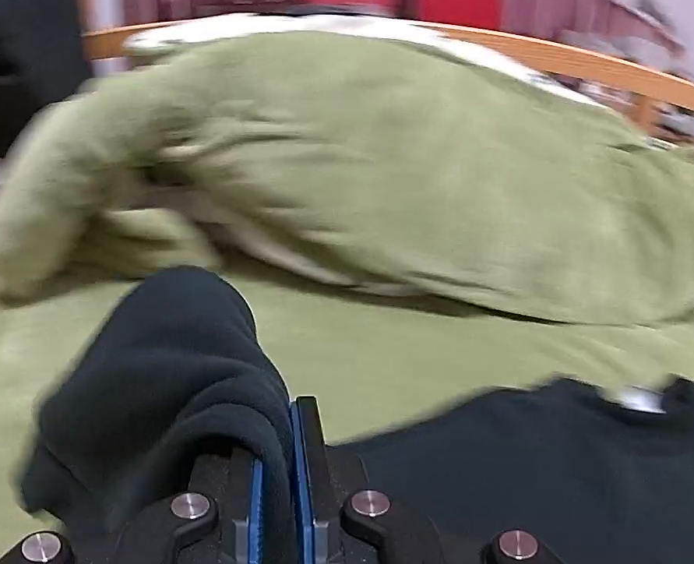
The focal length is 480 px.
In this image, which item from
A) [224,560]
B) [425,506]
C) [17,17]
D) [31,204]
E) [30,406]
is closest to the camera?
[224,560]

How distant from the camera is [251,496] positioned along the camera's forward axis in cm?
8.1

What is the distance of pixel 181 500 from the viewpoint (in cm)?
7.5

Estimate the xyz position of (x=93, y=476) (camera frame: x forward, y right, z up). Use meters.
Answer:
(0.128, -0.079, -0.063)

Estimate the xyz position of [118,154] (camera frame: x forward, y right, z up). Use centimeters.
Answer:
(40.5, -21.3, 12.3)

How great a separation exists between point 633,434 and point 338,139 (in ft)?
1.285

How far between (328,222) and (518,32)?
2071 mm

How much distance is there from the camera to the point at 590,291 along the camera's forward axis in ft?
1.632

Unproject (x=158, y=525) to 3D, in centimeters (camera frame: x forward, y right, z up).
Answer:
(6.8, -3.0, -4.1)

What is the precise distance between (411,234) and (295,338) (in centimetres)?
15.4

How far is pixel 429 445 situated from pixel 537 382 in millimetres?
136

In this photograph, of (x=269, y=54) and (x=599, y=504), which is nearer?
(x=599, y=504)

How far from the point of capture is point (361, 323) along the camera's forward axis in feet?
1.545

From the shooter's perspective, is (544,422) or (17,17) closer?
(544,422)

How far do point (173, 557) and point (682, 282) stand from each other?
2.058ft

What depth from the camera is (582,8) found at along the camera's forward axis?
74.04 inches

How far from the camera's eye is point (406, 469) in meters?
0.318

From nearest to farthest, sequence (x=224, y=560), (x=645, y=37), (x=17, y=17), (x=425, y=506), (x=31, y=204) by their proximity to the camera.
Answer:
1. (x=224, y=560)
2. (x=425, y=506)
3. (x=31, y=204)
4. (x=17, y=17)
5. (x=645, y=37)

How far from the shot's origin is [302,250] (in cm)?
48.1

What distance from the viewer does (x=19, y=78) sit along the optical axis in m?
0.393

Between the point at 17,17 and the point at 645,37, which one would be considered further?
the point at 645,37

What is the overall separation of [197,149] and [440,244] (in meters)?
0.256

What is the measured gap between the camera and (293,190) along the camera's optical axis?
0.446 m
